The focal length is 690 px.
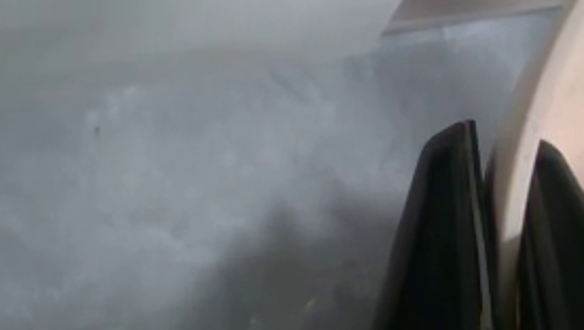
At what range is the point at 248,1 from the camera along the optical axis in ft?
1.73

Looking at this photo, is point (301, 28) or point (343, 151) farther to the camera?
point (343, 151)

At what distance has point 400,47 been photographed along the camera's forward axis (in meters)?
0.85

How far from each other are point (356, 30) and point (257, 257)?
0.29 m

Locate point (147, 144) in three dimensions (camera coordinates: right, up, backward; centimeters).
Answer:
(-15.3, 2.1, -80.5)

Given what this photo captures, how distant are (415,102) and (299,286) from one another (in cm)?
26.4

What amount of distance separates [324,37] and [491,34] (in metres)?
0.31

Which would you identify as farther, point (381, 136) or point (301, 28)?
point (381, 136)

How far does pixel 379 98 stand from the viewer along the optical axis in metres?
0.84

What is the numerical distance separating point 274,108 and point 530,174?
0.73 meters

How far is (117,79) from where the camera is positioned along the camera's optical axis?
660mm

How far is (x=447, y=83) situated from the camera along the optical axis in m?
0.85

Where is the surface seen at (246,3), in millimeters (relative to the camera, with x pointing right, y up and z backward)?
(-31, 120, -531)

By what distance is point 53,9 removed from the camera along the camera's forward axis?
0.48 m

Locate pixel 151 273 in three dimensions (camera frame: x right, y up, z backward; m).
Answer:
(-0.147, -0.119, -0.790)

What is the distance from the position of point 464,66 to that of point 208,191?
0.35m

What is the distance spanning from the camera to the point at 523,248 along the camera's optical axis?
0.303 ft

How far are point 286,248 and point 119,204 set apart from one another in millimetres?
185

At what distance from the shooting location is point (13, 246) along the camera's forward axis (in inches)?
30.73

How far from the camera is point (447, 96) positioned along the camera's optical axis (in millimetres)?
848
